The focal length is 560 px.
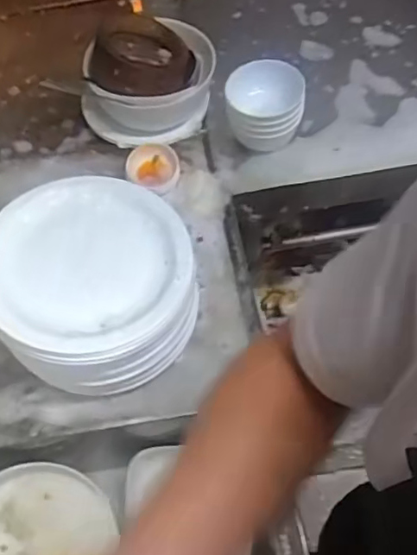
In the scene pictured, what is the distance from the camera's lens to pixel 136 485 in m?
0.699

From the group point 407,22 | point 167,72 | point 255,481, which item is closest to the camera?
point 255,481

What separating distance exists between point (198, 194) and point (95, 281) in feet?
0.809

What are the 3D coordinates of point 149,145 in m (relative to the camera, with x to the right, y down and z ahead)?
(-0.085, -0.191, 0.808)

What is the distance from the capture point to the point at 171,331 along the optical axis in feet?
1.979

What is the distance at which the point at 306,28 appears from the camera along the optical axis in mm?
937

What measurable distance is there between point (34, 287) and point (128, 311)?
0.105 m

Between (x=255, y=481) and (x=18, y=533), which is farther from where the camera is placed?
(x=18, y=533)

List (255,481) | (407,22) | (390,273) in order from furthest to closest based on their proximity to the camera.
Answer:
(407,22) → (255,481) → (390,273)

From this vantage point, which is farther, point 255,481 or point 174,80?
point 174,80

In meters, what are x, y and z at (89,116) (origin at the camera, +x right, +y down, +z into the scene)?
(-0.176, -0.237, 0.820)

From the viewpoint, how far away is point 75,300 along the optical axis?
597mm

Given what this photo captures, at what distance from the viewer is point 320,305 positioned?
40.1cm

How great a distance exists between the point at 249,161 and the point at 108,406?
0.393 metres

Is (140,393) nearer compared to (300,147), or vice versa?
(140,393)

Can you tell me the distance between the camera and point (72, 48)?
3.234 ft

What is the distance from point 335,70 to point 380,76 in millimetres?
69

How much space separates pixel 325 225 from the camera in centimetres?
93.3

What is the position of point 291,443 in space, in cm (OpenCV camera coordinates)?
(6.5, 13.0, 45.0)

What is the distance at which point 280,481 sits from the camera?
1.480 feet

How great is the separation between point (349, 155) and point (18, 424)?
22.29 inches

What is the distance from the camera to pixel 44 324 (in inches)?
22.34

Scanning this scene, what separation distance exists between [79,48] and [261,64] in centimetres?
36.3
